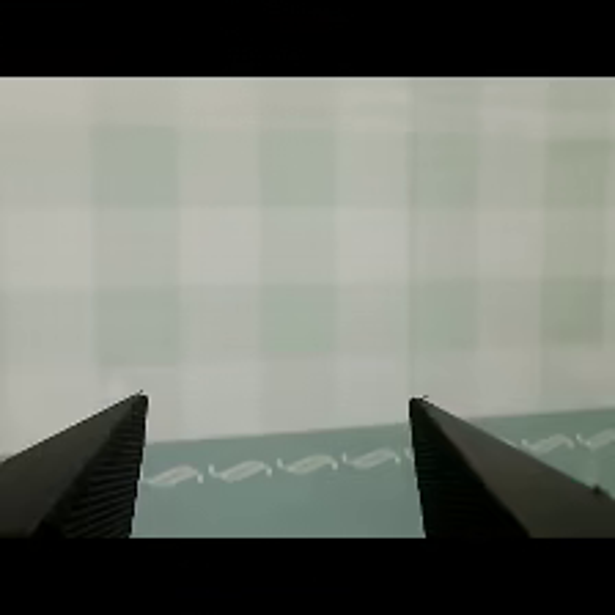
Tell me the distance from the camera to the spot at pixel (448,100). Use m.

0.337 m

Please tell me the depth of the spot at pixel (174,523) as seen from the camera. Use m.

0.329 m

Could you estimate how far the spot at pixel (127,311) is from the camera, in m?

0.313 m

How far does the spot at pixel (336,94) lie from the point of view of this shot, in m?

0.324 m

Say whether the spot at pixel (580,190) is located less than 0.26 m from the camera that shot this. Reply YES or NO.

NO

